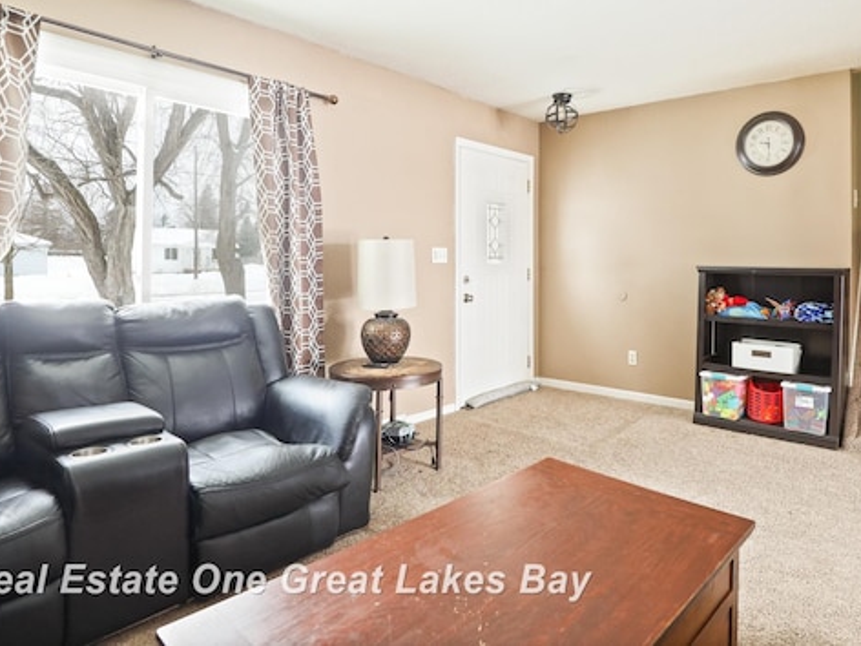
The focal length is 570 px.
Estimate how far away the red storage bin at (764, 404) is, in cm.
383.4
